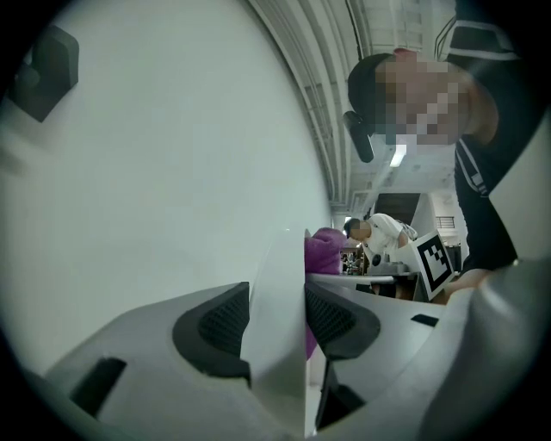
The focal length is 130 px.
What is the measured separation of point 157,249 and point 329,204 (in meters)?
3.685

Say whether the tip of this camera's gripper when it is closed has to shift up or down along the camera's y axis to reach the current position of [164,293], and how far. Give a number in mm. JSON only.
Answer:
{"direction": "down", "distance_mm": 102}

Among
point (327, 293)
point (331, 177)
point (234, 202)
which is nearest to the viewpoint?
point (327, 293)

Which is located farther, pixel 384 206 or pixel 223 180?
pixel 384 206

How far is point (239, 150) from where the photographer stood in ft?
1.350

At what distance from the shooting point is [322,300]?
0.069 metres

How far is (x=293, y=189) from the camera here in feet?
2.906

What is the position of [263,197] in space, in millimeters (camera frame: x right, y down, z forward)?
(-54, -97, 549)

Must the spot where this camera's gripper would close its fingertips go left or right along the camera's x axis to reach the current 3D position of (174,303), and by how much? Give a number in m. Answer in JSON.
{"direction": "left", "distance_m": 0.063}

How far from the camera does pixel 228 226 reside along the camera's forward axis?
0.382 metres

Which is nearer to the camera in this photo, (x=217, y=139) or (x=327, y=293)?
(x=327, y=293)

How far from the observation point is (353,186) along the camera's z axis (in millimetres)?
2881

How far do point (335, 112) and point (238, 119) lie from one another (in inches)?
57.72

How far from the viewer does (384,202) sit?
300.4 centimetres

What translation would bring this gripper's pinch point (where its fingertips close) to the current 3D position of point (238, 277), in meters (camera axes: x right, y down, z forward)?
(-0.135, 0.141, 0.299)

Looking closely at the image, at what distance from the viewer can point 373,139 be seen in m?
1.628

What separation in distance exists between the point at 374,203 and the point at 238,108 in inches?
168.03

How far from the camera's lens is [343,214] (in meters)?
4.411

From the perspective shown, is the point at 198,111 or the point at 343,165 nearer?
the point at 198,111

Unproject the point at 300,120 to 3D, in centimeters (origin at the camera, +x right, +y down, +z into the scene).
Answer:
(26.3, -104.7, 115.1)

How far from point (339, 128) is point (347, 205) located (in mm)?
2708

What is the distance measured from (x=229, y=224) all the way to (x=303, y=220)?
816 mm

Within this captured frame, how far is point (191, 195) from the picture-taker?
0.273 m

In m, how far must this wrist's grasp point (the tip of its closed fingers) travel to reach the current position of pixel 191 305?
0.077

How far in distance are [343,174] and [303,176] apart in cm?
167.0

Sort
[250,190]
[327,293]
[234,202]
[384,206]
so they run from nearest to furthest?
[327,293], [234,202], [250,190], [384,206]

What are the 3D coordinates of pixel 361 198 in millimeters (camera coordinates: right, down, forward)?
(2360, -601, 3200)
